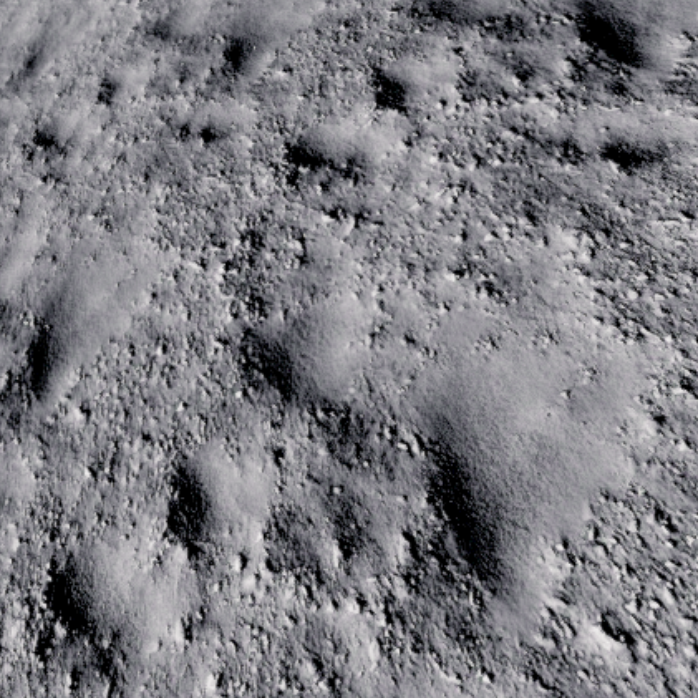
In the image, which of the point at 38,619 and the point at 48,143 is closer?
the point at 38,619

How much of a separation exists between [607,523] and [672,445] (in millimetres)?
574

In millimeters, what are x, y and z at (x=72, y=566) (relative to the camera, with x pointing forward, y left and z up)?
(3930, 1997, -1557)

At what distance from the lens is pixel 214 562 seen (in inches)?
141

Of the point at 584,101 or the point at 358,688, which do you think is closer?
the point at 358,688

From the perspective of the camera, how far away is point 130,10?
25.5 feet

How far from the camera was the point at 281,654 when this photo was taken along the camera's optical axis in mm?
3190

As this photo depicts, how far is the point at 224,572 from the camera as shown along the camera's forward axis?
3.52 m

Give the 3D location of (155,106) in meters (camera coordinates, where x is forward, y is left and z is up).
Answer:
(6.34, 2.34, 2.94)

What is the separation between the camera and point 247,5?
6.70 m

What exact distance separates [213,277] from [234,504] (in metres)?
2.04

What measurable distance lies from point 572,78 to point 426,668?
14.7ft

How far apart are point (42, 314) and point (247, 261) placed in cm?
228

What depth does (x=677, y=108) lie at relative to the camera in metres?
3.88

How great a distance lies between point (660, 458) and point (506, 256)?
1.67m

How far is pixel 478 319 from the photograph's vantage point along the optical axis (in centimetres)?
369

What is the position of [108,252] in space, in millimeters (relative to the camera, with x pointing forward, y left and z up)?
(5391, 2439, 991)

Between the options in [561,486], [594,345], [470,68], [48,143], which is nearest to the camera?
[561,486]

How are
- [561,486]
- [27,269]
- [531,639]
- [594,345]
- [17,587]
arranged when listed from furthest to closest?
[27,269] → [17,587] → [594,345] → [561,486] → [531,639]

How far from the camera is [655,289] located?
3.36 m

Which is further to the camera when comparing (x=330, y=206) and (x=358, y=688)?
(x=330, y=206)

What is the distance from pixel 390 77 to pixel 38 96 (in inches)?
215

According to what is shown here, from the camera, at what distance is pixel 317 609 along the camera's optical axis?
323 cm
